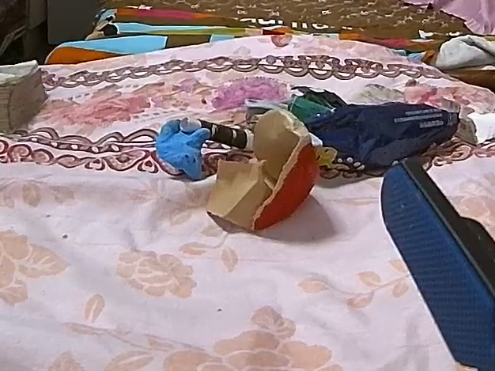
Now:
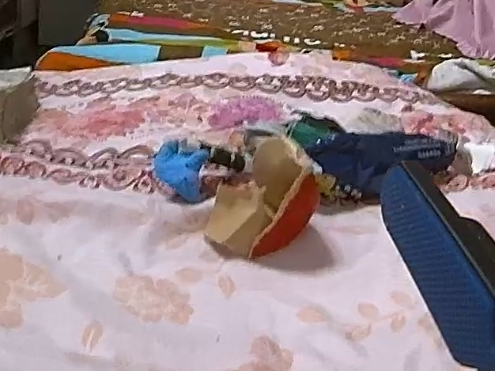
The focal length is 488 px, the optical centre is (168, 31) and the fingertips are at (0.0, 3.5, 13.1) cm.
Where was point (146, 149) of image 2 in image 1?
[150, 131]
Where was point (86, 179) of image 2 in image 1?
[91, 162]
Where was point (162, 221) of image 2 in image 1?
[165, 198]
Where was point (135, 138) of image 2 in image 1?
[139, 122]
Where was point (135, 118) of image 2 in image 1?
[140, 103]
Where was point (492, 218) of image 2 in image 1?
out of view
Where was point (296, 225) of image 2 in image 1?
[297, 197]
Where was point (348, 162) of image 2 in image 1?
[349, 135]
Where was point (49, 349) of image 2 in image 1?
[50, 321]
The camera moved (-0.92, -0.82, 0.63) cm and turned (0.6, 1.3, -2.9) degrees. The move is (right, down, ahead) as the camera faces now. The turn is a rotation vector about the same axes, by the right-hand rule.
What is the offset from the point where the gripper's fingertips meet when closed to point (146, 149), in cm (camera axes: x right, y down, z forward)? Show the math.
In image 1: (150, 131)
Lens distortion: small
Corrected for the turn = (150, 131) rotated by (-0.6, -1.3, 2.9) degrees = (134, 135)
Parallax in y = 135 − 149 = -14 px
Pixels from centre = 135 − 31 = 104 px
Depth = (focal length × move down − pixels from centre × move ahead) / parallax = (488 × (-0.82) − 104 × 0.63) / (-14) = (-400.16 − 65.52) / (-14) = -465.68 / (-14) = 33.3 cm
Right of the camera = (x − centre x) × depth / focal length = (146 − 168) × 33.3 / 488 = -1.5 cm
Down from the camera = (y − centre y) × depth / focal length = (149 − 31) × 33.3 / 488 = 8.1 cm
From the fingertips = (right, down, depth) − fingertips = (-1.5, 8.1, 33.3) − (0.0, 3.5, 13.1) = (-1.5, 4.6, 20.2) cm
If I closed now, would that point be between the fingertips? no
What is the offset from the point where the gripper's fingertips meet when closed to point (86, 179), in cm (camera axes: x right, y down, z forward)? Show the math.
In image 1: (91, 162)
Lens distortion: too large to triangulate
Depth ≈ 28.5 cm
Right of the camera ≈ -5.0 cm
Down from the camera ≈ 9.0 cm
From the fingertips = (right, down, depth) − fingertips = (-5.0, 9.0, 28.5) − (0.0, 3.5, 13.1) = (-5.0, 5.5, 15.4) cm
If I closed now, would that point be between the fingertips? no
